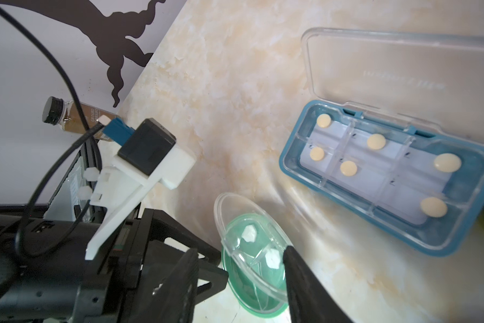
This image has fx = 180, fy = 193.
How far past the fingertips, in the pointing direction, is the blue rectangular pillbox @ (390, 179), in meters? 0.047 meters
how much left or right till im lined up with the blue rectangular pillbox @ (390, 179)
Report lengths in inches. right 4.2 inches
